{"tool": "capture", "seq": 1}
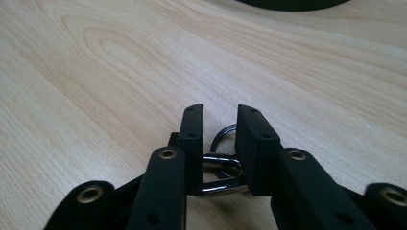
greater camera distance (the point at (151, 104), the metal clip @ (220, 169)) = point at (151, 104)
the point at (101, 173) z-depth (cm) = 11
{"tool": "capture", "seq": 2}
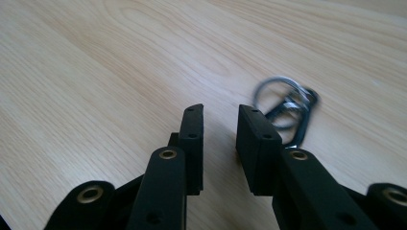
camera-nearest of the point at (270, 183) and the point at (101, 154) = point at (270, 183)
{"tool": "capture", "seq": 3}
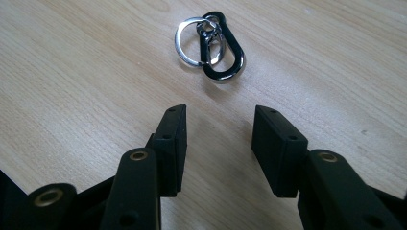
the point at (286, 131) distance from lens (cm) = 7
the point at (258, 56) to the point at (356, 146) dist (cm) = 7
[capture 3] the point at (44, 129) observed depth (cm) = 12
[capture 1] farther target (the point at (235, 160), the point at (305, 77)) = point at (305, 77)
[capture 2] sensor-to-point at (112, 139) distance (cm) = 11
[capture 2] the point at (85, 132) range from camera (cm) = 12
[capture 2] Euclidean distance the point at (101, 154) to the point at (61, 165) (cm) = 2
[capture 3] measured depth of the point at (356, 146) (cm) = 11
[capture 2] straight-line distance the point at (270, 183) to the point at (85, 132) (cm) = 10
